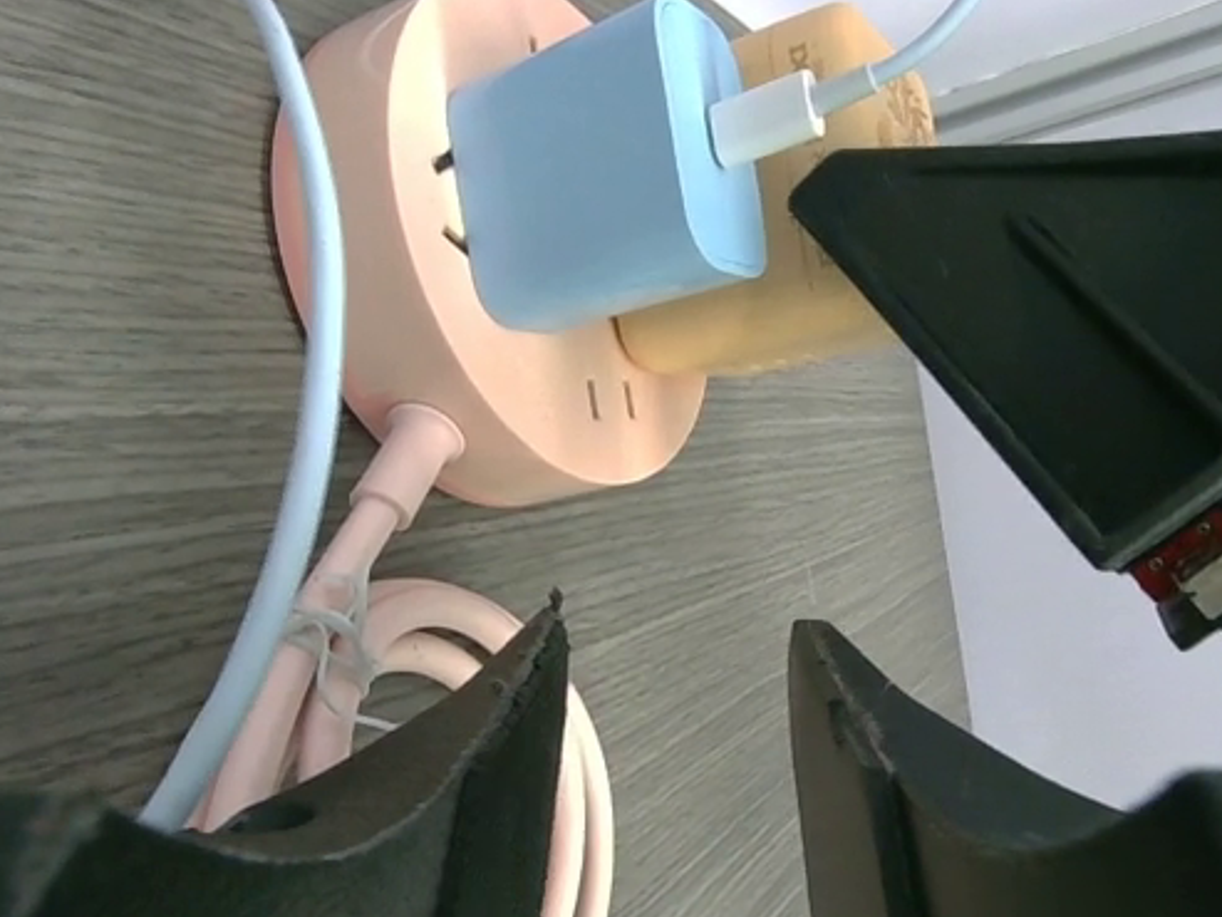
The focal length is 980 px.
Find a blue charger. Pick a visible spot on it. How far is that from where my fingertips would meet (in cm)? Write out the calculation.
Where the fingertips would meet: pixel (684, 637), depth ≈ 14.9 cm
Blue charger: pixel (601, 209), depth ≈ 14.7 cm
Ahead = object depth - fingertip depth = 14.7 - 14.9 = -0.2 cm
Right of the fingertips ≈ -1.3 cm
Down from the fingertips ≈ -6.5 cm
Total distance = sqrt(ahead^2 + right^2 + down^2) = sqrt((-0.2)^2 + (-1.3)^2 + (-6.5)^2) = 6.6 cm
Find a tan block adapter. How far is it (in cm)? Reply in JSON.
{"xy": [799, 313], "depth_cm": 17.6}
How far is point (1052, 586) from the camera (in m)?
0.518
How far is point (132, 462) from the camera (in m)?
0.135
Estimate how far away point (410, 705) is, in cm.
17.4
